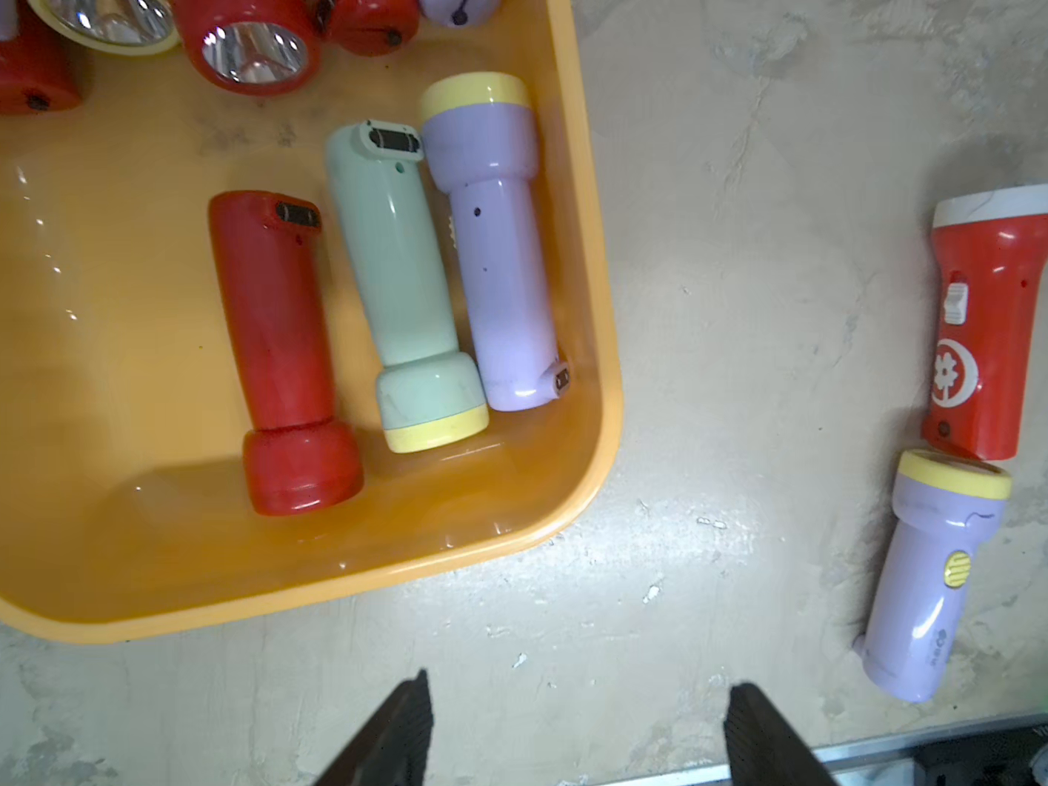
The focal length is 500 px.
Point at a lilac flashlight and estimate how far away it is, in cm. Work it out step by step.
Position in the image: (948, 492)
Endpoints: (890, 693), (960, 458)
Apparent size = √((960 − 890)² + (693 − 458)²) = 245 px
Physical size ≈ 12.1 cm
Distance from the camera = focal length × physical size / apparent size = 500 × 12.1 / 245 = 24.7 cm
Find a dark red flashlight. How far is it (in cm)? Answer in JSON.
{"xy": [252, 41], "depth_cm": 17.9}
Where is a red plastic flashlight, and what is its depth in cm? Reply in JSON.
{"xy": [301, 452], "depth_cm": 20.7}
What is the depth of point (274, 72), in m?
0.192
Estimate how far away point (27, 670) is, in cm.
25.0
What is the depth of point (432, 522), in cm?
21.5
